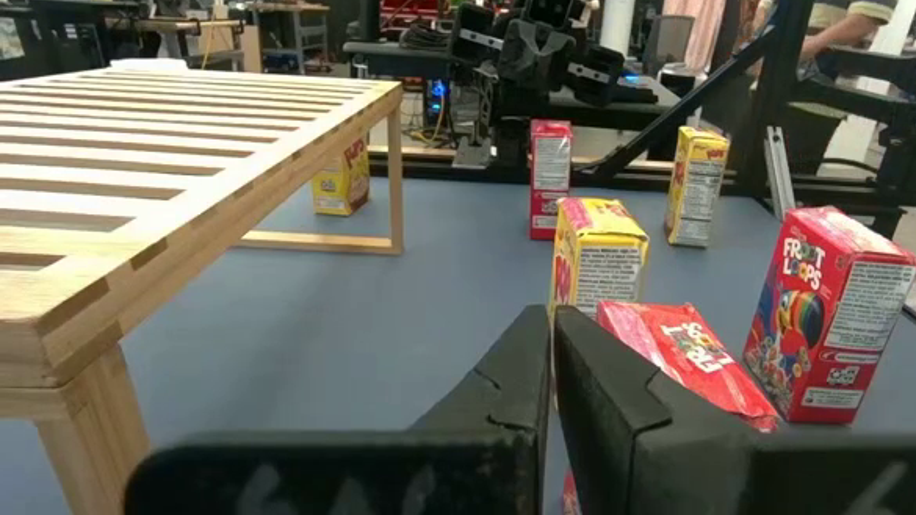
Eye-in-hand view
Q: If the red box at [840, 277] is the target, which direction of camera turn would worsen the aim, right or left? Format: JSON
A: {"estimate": "left"}
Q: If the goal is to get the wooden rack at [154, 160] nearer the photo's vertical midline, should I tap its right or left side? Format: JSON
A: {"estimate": "left"}
